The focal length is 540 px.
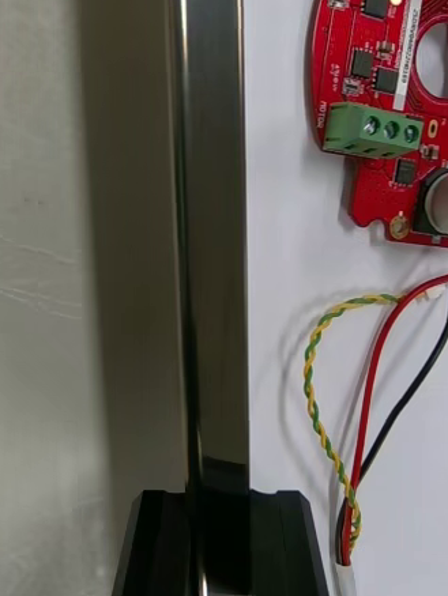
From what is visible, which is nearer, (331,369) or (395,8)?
(395,8)

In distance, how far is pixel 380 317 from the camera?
0.163 meters

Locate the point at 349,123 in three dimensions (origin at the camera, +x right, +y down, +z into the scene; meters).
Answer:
(0.031, -0.043, 0.128)

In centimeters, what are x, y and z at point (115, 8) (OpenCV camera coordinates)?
(-2.1, -5.5, 9.7)

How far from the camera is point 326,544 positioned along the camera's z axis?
0.178 m

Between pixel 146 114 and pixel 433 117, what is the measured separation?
83 mm

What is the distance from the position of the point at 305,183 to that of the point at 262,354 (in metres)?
0.047

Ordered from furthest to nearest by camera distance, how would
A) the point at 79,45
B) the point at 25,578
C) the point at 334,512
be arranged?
1. the point at 334,512
2. the point at 25,578
3. the point at 79,45

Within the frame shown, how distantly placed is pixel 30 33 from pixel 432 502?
0.641 ft

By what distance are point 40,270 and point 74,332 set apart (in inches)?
0.59

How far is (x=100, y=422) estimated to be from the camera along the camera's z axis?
119 mm

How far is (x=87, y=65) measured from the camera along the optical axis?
98 millimetres

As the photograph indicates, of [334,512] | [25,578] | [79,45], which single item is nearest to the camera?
[79,45]

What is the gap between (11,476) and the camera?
0.113 m

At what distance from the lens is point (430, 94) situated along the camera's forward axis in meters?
0.140

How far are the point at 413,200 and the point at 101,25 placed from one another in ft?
0.320

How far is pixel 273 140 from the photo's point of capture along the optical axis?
13.0cm

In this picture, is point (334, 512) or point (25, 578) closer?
point (25, 578)

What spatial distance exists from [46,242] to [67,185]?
0.46 inches

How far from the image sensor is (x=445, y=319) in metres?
0.178

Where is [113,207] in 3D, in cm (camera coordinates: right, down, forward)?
(-2.2, -1.8, 10.8)

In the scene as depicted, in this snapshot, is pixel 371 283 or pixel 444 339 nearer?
pixel 371 283

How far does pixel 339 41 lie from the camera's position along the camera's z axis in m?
0.128
